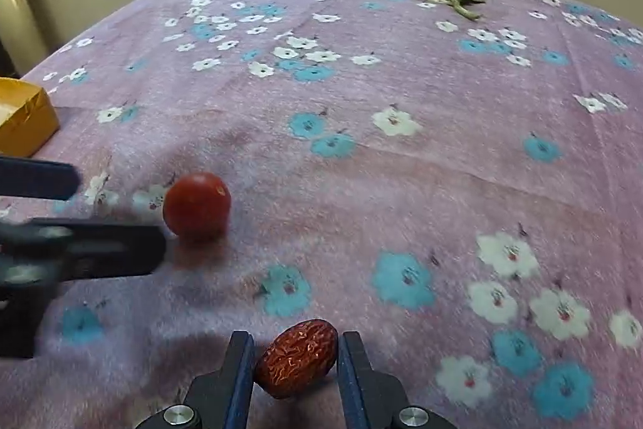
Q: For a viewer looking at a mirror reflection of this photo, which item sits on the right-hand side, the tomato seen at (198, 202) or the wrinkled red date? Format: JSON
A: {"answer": "the tomato"}
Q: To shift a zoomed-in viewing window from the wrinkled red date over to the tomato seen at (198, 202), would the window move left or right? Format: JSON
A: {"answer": "left"}
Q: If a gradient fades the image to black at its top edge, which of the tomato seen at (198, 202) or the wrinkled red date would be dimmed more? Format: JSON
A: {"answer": "the tomato"}
